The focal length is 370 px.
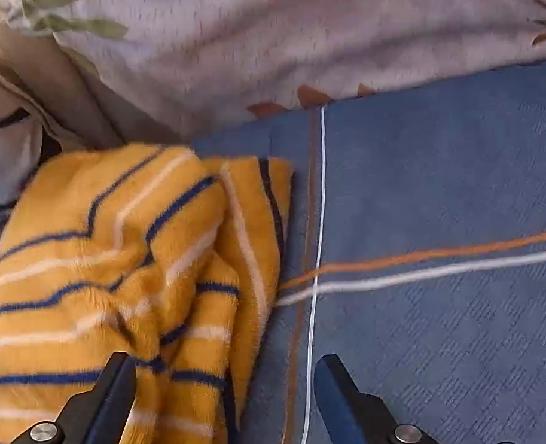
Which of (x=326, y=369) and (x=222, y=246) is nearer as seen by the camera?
(x=326, y=369)

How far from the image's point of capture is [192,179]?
0.177m

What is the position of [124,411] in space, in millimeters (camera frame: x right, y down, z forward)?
(-42, 54, 88)

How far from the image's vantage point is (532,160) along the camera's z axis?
0.156 m

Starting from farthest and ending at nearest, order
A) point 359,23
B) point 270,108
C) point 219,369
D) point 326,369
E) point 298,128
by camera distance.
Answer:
point 270,108 → point 298,128 → point 359,23 → point 219,369 → point 326,369

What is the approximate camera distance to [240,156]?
253 mm

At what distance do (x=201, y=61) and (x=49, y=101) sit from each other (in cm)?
19.6

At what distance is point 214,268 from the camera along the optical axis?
16.2 cm

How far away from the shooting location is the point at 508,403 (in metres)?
0.104

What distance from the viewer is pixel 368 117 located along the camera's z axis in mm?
225

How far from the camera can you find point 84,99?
0.329 meters

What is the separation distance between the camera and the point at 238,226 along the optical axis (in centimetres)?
17.9

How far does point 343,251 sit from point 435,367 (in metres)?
0.071

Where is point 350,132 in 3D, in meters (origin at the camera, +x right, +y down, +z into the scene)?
(0.049, -0.056, 0.223)

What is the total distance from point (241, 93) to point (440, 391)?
234mm

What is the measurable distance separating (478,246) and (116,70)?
27.4 centimetres

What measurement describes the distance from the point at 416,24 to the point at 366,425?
8.57 inches

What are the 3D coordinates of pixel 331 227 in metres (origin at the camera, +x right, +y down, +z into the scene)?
(0.029, 0.002, 0.185)

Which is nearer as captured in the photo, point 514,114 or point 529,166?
point 529,166

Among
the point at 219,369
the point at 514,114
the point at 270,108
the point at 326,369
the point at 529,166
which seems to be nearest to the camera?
the point at 326,369

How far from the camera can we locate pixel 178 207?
165 mm

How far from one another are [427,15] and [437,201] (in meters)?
0.118
